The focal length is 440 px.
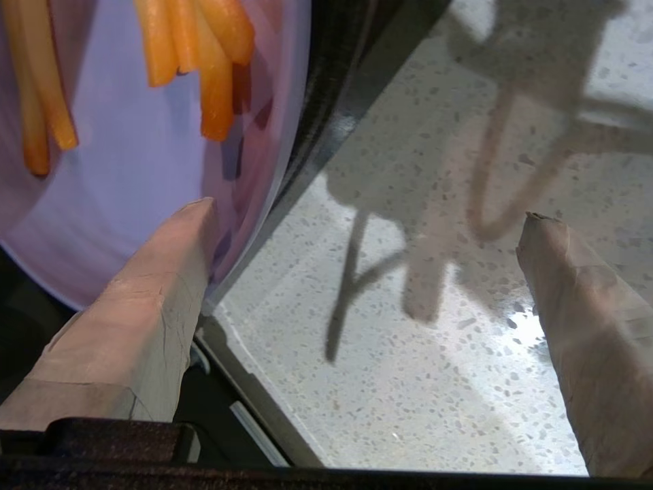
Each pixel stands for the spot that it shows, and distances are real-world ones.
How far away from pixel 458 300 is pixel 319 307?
70mm

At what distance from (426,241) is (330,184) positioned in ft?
0.157

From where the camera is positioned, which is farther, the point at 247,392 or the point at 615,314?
the point at 247,392

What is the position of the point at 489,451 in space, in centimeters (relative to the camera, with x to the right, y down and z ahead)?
(7.4, 9.4, 19.8)

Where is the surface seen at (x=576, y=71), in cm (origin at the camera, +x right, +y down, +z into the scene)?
(7.7, -5.4, 13.4)

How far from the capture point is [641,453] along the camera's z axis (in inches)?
2.90

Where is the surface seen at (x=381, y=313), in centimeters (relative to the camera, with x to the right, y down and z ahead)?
(2.5, 3.1, 19.9)

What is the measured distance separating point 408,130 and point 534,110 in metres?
0.044

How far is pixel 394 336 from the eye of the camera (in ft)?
0.655

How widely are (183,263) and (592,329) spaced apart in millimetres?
90

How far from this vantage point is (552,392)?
6.83 inches

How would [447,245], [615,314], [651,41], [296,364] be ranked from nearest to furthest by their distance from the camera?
[615,314]
[651,41]
[447,245]
[296,364]

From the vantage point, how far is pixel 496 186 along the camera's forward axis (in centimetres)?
15.6

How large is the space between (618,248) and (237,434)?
0.230 meters

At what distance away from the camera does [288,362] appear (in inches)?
9.52

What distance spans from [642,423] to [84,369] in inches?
3.76

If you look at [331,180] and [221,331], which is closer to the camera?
[331,180]

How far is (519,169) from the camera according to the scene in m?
0.150

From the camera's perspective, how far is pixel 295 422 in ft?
0.838

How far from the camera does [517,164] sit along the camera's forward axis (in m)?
0.150

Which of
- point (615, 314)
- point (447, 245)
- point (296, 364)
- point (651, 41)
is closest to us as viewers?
point (615, 314)

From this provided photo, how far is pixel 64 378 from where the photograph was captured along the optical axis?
71 millimetres

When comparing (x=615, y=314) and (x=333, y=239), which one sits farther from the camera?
(x=333, y=239)
